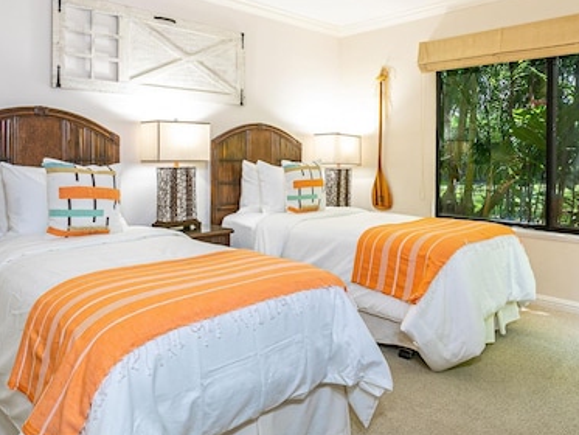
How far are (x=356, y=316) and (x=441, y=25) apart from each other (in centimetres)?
342

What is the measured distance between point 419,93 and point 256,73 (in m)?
1.59

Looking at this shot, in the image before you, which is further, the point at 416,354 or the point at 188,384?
the point at 416,354

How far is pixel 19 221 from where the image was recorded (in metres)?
2.73

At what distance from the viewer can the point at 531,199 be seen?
415 cm

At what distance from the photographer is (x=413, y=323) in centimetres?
273

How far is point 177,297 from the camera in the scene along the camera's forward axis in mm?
1630

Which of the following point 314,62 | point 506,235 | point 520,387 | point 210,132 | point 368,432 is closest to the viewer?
point 368,432

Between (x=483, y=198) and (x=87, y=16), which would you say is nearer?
(x=87, y=16)

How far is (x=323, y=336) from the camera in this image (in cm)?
193

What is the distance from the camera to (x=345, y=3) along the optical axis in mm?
4391

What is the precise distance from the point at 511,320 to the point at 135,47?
11.0 ft

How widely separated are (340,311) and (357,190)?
11.0 ft

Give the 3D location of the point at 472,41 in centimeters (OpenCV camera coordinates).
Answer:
(159, -153, 412)

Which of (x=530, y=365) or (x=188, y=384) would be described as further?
(x=530, y=365)

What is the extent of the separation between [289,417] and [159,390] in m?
0.70

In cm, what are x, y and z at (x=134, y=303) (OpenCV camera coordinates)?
(-49, 27, 155)

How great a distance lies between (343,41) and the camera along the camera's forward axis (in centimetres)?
522

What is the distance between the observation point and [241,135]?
4332 millimetres

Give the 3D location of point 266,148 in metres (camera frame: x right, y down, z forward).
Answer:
(-0.22, -0.66, 4.54)

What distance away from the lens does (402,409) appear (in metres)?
2.43

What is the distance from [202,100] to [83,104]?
103cm

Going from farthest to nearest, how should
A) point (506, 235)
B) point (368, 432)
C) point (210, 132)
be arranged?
point (210, 132) → point (506, 235) → point (368, 432)
